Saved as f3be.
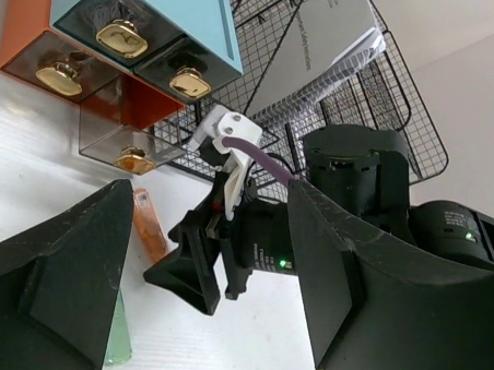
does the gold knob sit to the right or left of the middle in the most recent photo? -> Left
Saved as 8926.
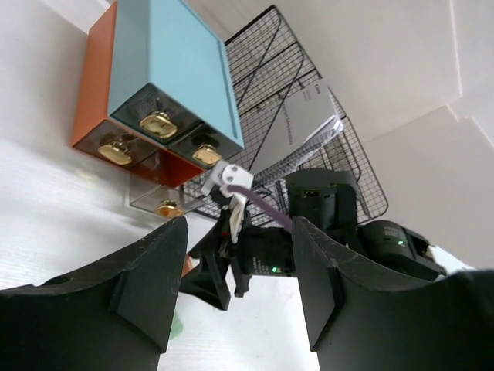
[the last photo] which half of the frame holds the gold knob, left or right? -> Left
